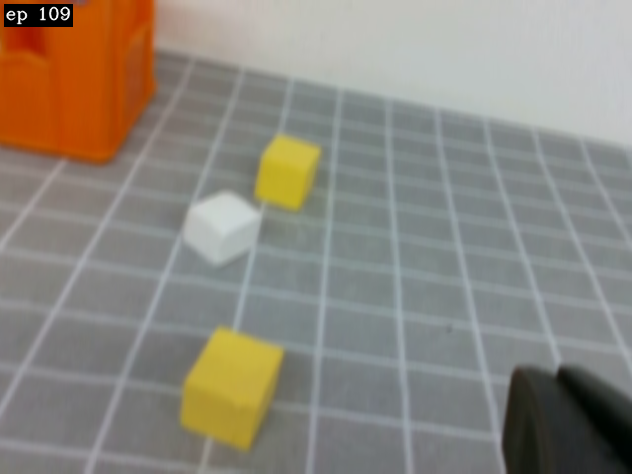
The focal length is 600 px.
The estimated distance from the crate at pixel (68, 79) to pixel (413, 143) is 29.3 centimeters.
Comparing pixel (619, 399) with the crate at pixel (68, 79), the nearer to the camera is pixel (619, 399).
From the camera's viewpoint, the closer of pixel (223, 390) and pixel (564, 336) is pixel (223, 390).
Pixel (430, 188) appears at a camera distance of 49.3 centimeters.
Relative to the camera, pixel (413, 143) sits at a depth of 54.5 centimeters.
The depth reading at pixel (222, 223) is 36.5 centimeters.
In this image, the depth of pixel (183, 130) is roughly 49.0 centimeters.
